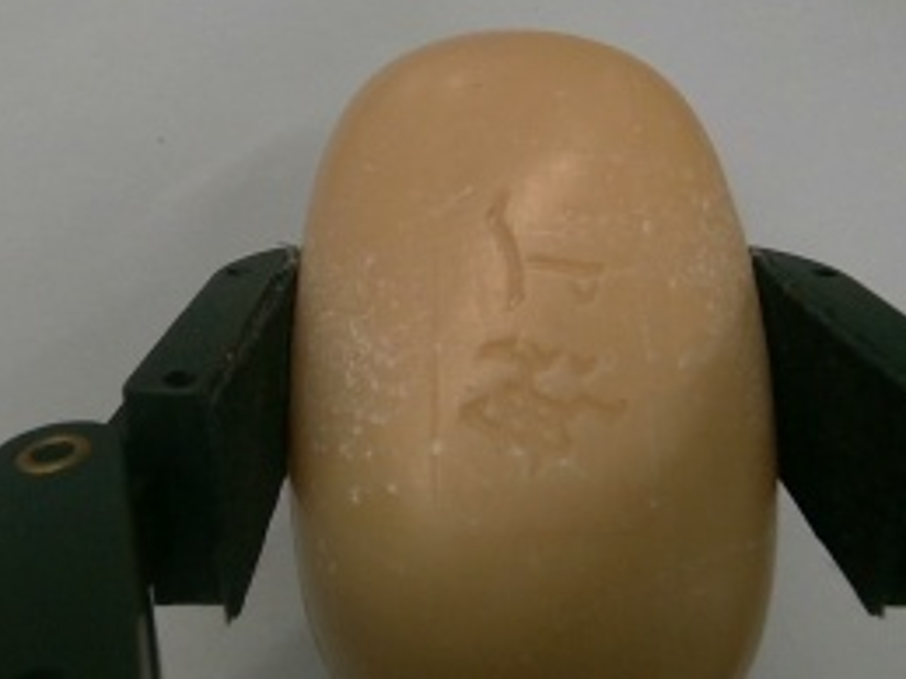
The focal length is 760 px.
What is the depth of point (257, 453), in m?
0.077
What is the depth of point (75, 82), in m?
0.166
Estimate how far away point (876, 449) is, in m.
0.071
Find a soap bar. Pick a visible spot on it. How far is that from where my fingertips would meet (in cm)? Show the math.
Where the fingertips would meet: at (505, 309), depth ≈ 11.4 cm
Soap bar: at (536, 432), depth ≈ 7.2 cm
Ahead = object depth − fingertip depth = 7.2 − 11.4 = -4.2 cm
Right of the fingertips ≈ -0.1 cm
Down from the fingertips ≈ 0.9 cm
Distance = √(ahead² + right² + down²) = √((-4.2)² + (-0.1)² + 0.9²) = 4.3 cm
